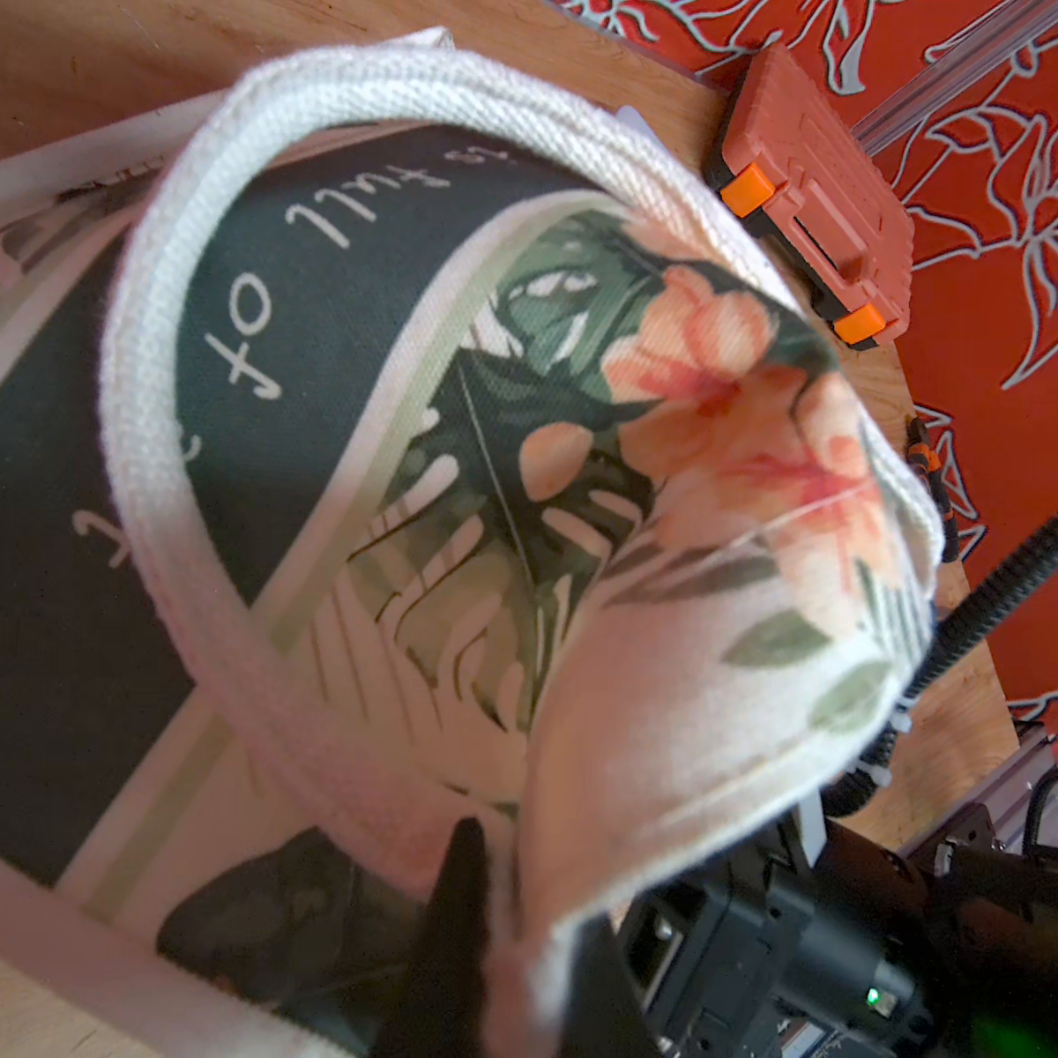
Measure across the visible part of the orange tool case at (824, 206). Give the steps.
Real span ≈ 26.7 cm
Opposite edges: (733, 100), (908, 304)
Span in the image = √((908 − 733)² + (304 − 100)²) = 269 px
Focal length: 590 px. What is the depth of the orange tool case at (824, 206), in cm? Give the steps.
Depth = focal length × real span ÷ span in the image = 590 × 26.7 ÷ 269 = 58.6 cm
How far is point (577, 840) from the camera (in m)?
0.07
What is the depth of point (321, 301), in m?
0.13
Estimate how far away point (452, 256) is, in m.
0.14
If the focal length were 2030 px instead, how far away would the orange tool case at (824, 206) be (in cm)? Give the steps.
Depth = focal length × real span ÷ span in the image = 2030 × 26.7 ÷ 269 = 201.5 cm
